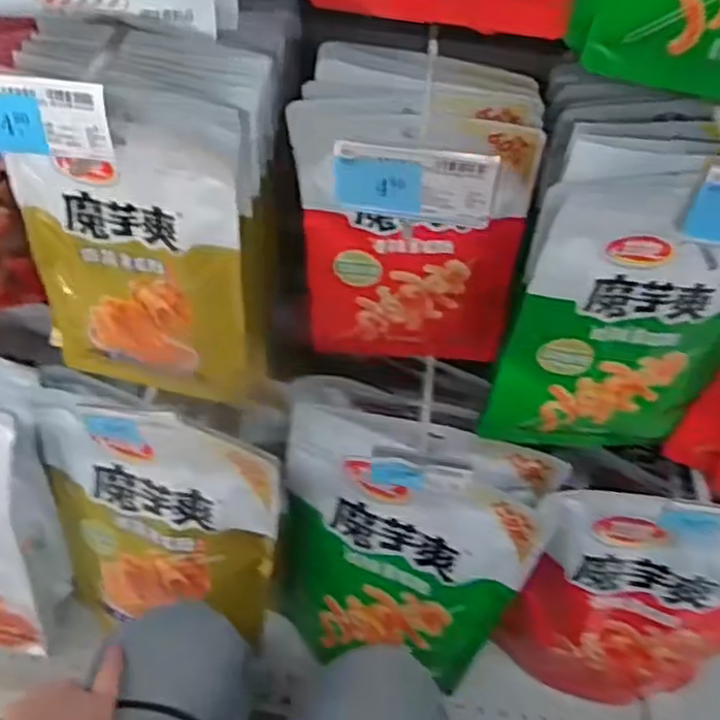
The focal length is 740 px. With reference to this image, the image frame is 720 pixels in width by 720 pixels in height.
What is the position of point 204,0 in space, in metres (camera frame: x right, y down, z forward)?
(-0.087, -0.201, 0.415)

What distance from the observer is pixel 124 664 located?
1.825 ft

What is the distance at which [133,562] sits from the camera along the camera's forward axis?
790 millimetres

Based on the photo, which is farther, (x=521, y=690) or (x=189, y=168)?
(x=521, y=690)

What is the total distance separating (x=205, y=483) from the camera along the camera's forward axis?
28.04 inches

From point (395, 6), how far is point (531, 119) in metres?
0.116

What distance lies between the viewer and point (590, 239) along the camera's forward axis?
464mm

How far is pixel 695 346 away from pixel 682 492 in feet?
0.627

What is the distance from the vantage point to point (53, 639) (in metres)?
0.892

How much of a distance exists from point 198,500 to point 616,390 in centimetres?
40.6

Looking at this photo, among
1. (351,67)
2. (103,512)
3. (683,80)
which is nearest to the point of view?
(683,80)

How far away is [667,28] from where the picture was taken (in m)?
0.412

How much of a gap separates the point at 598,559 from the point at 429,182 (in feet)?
1.560

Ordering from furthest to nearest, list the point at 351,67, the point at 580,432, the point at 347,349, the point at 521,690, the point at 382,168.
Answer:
the point at 521,690 → the point at 347,349 → the point at 580,432 → the point at 351,67 → the point at 382,168

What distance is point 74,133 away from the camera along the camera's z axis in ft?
1.226

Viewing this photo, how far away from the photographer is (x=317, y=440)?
71.3cm

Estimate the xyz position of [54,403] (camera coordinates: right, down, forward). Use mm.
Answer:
(-299, 43, 723)

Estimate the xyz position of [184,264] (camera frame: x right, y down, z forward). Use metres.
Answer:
(-0.127, -0.069, 0.534)

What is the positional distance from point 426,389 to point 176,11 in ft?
1.229

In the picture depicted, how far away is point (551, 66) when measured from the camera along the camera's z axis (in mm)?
539

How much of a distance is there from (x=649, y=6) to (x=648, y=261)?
5.93 inches

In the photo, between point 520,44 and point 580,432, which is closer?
point 520,44
